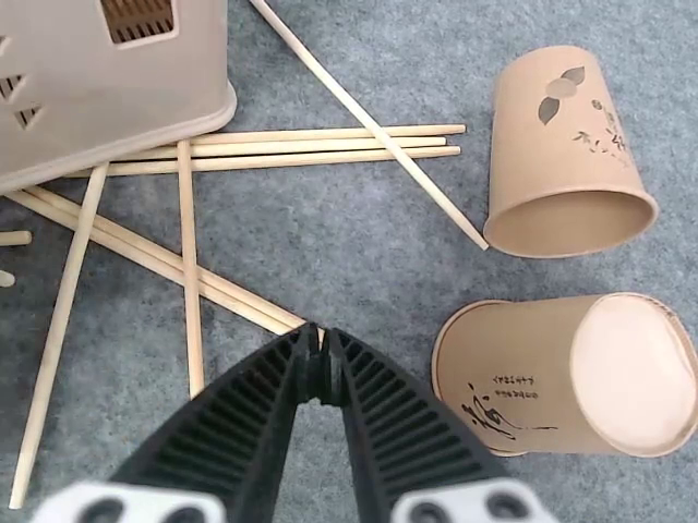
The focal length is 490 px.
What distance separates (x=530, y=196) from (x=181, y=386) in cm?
16.7

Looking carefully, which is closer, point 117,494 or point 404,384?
point 117,494

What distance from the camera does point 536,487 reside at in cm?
23.2

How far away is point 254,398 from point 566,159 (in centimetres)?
16.5

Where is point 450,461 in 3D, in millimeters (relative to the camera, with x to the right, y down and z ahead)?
(16, 35, 87)

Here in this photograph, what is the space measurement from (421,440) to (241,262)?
0.508 feet

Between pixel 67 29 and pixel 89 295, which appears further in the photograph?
pixel 89 295

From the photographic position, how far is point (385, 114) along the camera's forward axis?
0.872 ft

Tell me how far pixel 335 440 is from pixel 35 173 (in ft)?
0.55

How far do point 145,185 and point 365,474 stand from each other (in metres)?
0.19

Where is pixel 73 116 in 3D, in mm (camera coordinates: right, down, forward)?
(-103, -53, 179)

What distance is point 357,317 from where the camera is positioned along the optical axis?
0.765ft

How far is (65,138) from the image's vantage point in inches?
7.45

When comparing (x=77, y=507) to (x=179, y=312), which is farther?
(x=179, y=312)

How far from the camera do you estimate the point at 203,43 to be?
0.609ft

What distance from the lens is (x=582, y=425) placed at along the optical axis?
6.11 inches

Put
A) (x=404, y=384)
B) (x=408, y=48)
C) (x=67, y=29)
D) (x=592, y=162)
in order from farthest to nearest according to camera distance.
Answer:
(x=408, y=48) > (x=592, y=162) > (x=67, y=29) > (x=404, y=384)

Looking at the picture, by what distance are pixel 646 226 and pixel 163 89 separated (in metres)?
0.22

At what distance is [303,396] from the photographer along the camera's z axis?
0.12 m

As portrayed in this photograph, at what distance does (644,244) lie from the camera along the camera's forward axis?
0.924ft

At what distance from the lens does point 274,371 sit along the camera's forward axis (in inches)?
4.55

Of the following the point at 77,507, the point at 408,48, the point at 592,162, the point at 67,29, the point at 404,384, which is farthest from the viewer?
the point at 408,48

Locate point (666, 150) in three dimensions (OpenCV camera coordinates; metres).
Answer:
(0.189, -0.068, 0.303)
